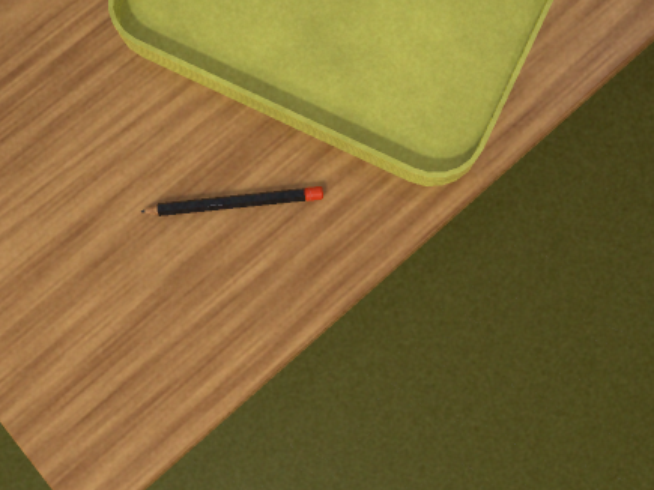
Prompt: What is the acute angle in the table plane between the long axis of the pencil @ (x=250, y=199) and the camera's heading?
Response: About 84°.

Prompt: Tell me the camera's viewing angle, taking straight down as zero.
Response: About 11°.

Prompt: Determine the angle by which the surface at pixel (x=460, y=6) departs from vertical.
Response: About 90°.

